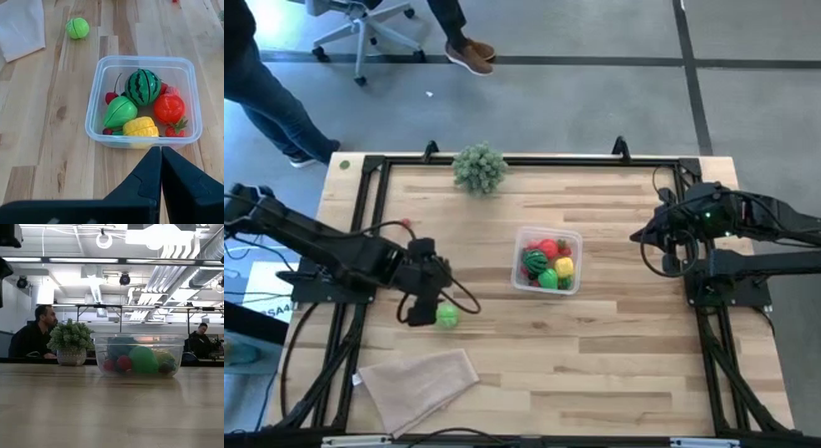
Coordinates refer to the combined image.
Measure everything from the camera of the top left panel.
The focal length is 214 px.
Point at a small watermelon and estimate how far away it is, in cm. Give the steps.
Location: (143, 85)
Edges: (129, 76), (155, 98)
Apparent size = √((155 - 129)² + (98 - 76)²) = 34 px
True size ≈ 6.3 cm
Depth = focal length · true size / apparent size = 214 · 6.3 / 34 = 39.7 cm
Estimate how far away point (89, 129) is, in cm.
31.2
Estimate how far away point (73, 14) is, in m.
0.572
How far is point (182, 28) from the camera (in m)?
0.541
